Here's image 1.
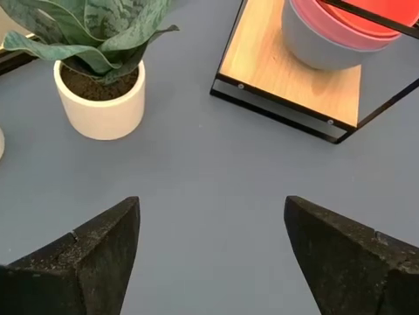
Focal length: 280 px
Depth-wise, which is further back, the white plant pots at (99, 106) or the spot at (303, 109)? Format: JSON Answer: {"answer": "spot at (303, 109)"}
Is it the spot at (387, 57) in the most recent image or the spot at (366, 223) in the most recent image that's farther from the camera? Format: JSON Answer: {"answer": "spot at (387, 57) in the most recent image"}
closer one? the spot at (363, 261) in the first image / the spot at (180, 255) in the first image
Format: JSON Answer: {"answer": "spot at (363, 261) in the first image"}
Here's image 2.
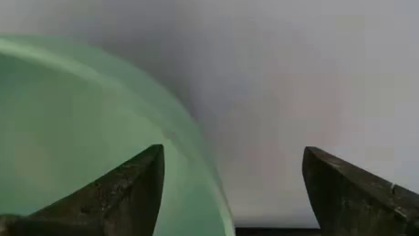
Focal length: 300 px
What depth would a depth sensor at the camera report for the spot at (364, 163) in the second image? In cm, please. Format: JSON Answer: {"answer_cm": 16.6}
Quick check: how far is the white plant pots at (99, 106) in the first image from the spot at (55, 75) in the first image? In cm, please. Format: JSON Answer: {"answer_cm": 5.4}
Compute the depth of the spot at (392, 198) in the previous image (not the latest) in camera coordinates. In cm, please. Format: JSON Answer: {"answer_cm": 40.2}
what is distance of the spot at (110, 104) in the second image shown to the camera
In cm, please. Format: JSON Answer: {"answer_cm": 16.3}
